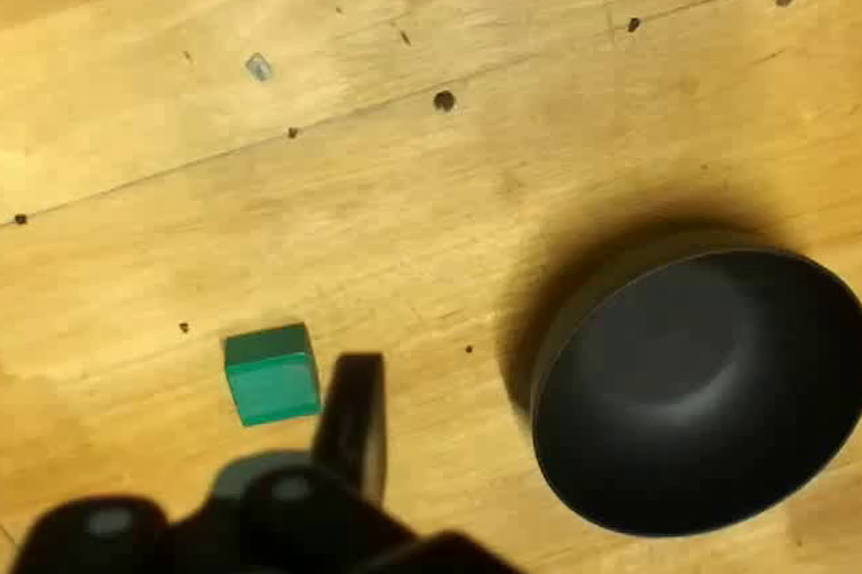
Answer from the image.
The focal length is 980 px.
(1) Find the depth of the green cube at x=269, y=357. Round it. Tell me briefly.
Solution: About 48 cm from the camera.
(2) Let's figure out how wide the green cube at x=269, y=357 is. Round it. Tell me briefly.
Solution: Somewhere near 4 cm.
